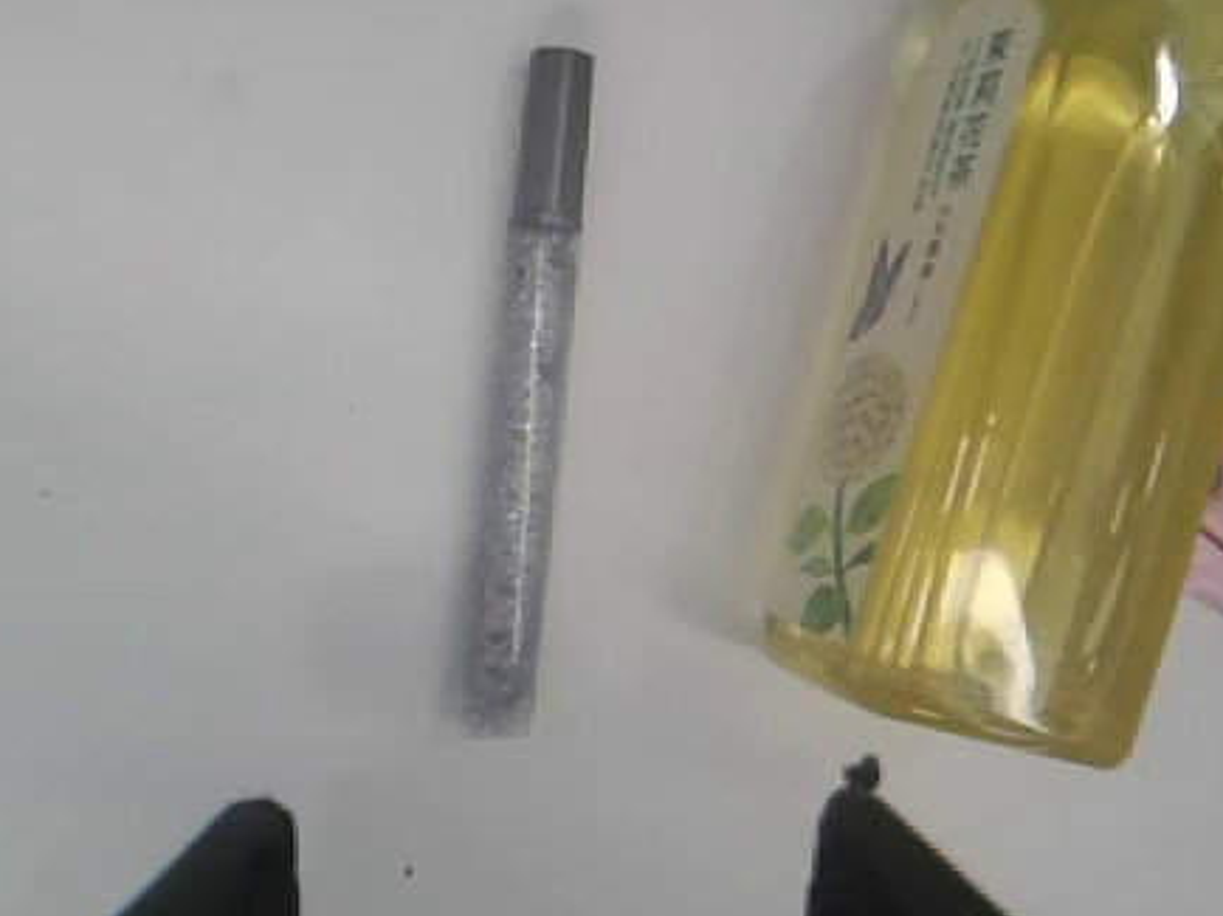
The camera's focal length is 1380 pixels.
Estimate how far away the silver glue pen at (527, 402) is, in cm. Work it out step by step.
Physical span ~ 12.8 cm
Endpoints: (492, 735), (565, 48)
Span in the image = sqrt((565 - 492)**2 + (735 - 48)**2) = 691 px
Depth = focal length * physical span / span in the image = 1380 * 12.8 / 691 = 25.6 cm
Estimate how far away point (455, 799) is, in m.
0.273
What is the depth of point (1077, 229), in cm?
22.8
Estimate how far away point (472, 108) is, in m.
0.259
